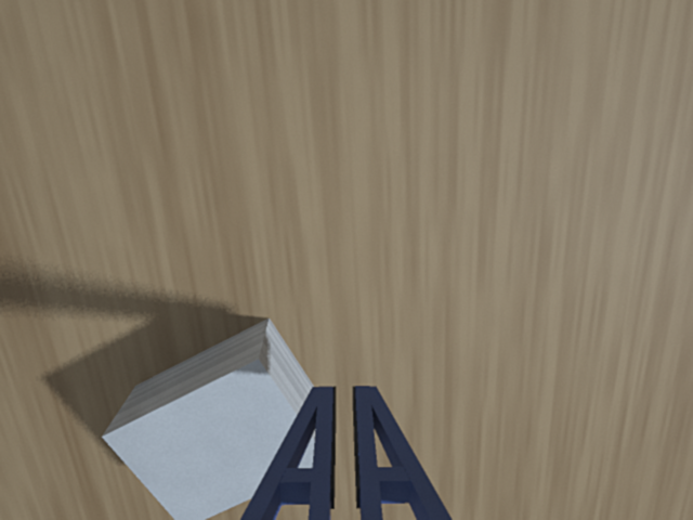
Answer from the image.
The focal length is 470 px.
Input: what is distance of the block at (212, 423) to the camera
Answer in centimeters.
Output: 11.5 centimeters
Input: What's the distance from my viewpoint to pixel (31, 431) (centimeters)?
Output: 13.9 centimeters
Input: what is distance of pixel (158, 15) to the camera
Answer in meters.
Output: 0.104 meters
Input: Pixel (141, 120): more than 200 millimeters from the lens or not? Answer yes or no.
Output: no
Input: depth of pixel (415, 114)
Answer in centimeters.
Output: 11.4 centimeters
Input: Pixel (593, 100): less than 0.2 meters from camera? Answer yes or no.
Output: yes
